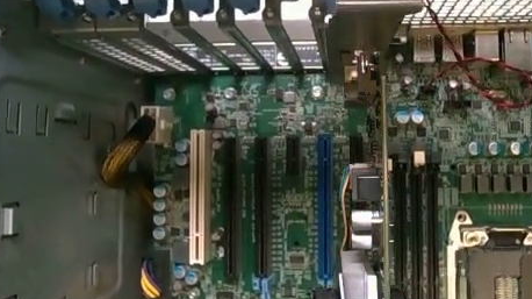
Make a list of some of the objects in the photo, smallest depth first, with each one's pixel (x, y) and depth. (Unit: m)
black yellow cable bundle: [114, 170], 0.242 m
black yellow cable bundle: [150, 286], 0.267 m
black RAM slot: [263, 198], 0.294 m
beige PCI slot: [201, 141], 0.295 m
black RAM slot: [399, 185], 0.296 m
black RAM slot: [356, 142], 0.296 m
blue PCIe slot: [324, 142], 0.297 m
black RAM slot: [231, 186], 0.300 m

